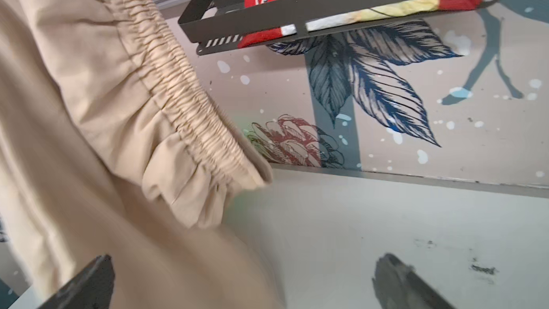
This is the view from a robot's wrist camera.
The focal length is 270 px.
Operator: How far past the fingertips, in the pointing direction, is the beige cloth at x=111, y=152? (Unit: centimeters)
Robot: Approximately 9.7 cm.
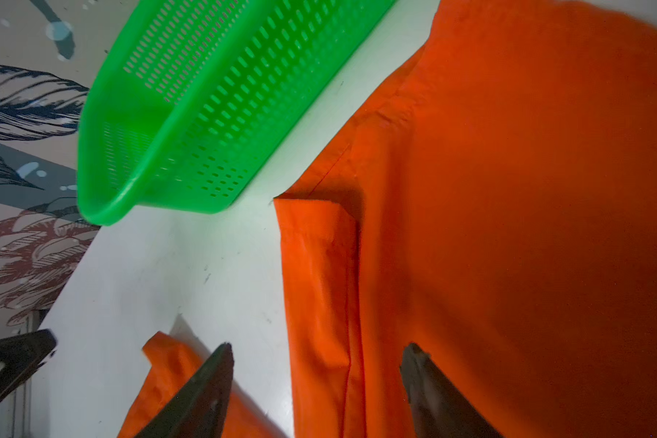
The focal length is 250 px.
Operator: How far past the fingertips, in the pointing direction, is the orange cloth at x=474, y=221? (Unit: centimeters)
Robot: Approximately 5.9 cm.
